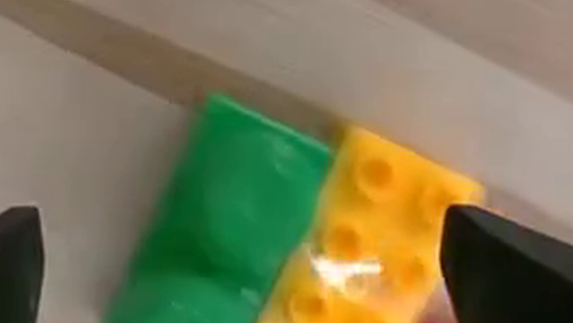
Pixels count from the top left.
Prompt: Is the distance from the camera to the green block at (205, 274) greater than the distance to the point at (87, 259)? Write 1 for yes and 0 for no.
Response: 0

Prompt: Is the distance from the camera to the point at (322, 295) greater than the distance to the point at (500, 191)? Write 1 for yes and 0 for no.
Response: 0

Prompt: How much distance separates the camera from the point at (116, 144)? Tell me briefly.
Response: Roughly 6.6 inches.

Prompt: From this vantage point, how far off is the point at (320, 50)? Tell me briefly.
Response: Close to 6.7 inches.

Prompt: How much distance separates the camera from the point at (428, 250)? Tell me briefly.
Response: Depth: 6.3 inches.

